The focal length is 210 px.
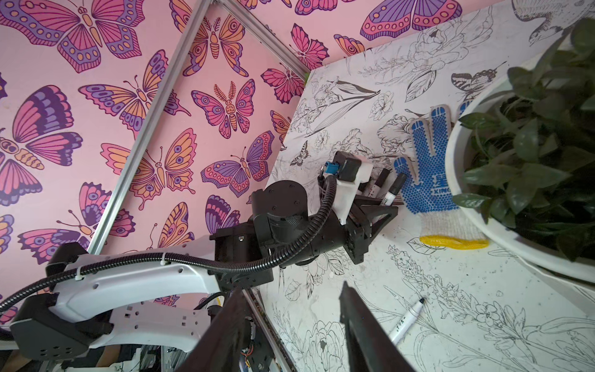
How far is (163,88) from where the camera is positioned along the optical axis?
0.585 meters

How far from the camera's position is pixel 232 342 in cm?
7.6

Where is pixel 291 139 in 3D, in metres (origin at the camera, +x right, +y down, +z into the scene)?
(-0.002, -0.134, 0.715)

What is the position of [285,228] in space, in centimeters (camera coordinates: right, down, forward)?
(-0.7, 5.1, 23.9)

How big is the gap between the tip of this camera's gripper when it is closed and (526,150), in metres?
0.155

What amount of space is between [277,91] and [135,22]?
43.6 centimetres

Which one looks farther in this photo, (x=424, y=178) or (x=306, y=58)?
(x=306, y=58)

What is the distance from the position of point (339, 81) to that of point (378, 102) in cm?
18.3

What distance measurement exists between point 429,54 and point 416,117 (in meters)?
0.131

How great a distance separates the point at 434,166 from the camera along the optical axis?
1.108 feet

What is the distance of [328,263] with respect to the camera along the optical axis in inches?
17.20

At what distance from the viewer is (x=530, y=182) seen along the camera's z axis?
11.8 centimetres

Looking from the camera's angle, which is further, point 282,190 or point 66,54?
point 66,54

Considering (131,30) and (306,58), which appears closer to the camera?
(131,30)

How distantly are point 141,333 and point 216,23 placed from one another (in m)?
0.741

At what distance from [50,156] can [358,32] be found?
0.830m

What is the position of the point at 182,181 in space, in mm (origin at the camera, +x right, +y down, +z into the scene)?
(-352, 2, 677)

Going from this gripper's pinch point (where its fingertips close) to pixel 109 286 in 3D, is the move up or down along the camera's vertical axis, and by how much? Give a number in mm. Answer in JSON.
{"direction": "down", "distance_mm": 58}

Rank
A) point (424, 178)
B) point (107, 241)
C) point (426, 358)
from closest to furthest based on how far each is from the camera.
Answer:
point (426, 358)
point (424, 178)
point (107, 241)

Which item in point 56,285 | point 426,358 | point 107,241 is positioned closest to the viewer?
point 56,285

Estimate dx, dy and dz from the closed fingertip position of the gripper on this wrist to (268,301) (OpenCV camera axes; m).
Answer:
(-0.060, 0.240, 0.446)

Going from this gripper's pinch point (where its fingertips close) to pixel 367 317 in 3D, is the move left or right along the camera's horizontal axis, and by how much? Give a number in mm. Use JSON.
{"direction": "right", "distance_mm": 28}

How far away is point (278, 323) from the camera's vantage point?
0.491 meters

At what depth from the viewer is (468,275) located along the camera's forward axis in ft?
0.882

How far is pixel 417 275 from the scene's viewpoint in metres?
0.312

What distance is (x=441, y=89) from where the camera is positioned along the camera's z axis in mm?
376

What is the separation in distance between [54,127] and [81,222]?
0.775ft
